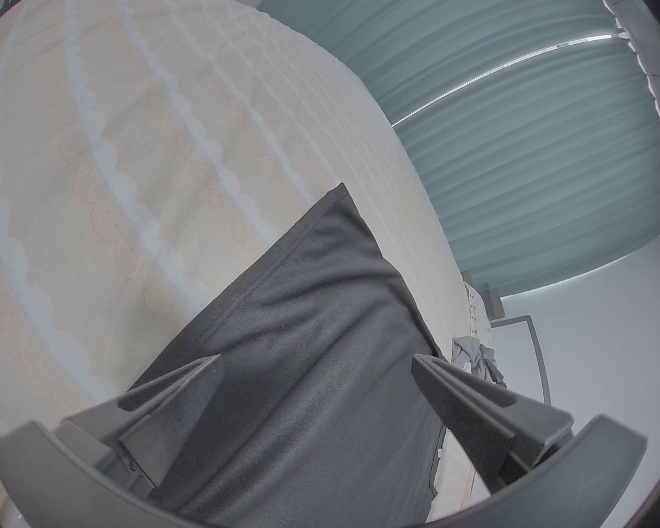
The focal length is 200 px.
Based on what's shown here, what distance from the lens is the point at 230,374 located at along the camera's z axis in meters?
0.10

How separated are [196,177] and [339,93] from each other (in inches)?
21.33

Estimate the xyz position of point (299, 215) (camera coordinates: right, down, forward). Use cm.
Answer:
(-2.9, -4.7, 19.6)

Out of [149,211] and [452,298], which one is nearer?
[149,211]

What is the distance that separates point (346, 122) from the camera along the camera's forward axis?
40.0 centimetres

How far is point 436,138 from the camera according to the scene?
1.18 metres

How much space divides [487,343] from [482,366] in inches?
23.01

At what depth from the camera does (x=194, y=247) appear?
0.370 feet

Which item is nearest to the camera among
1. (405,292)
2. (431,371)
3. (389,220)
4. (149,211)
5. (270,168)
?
(431,371)

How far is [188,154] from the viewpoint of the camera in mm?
119

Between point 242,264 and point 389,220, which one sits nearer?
point 242,264

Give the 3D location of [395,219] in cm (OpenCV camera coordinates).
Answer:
(14.1, -9.5, 42.7)

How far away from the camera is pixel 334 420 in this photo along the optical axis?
150 millimetres

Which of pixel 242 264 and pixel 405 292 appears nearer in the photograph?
pixel 242 264

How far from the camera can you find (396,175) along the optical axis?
597 mm

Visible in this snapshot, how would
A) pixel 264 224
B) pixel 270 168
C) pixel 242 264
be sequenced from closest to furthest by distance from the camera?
pixel 242 264, pixel 264 224, pixel 270 168

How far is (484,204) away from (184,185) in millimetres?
1734

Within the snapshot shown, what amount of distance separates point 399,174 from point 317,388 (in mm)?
683

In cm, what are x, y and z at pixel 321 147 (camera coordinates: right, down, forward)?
(-1.1, -16.7, 27.0)

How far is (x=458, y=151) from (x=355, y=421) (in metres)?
1.60

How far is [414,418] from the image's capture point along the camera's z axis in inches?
10.41

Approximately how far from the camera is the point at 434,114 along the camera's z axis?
3.588 ft

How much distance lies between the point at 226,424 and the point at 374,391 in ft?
0.53
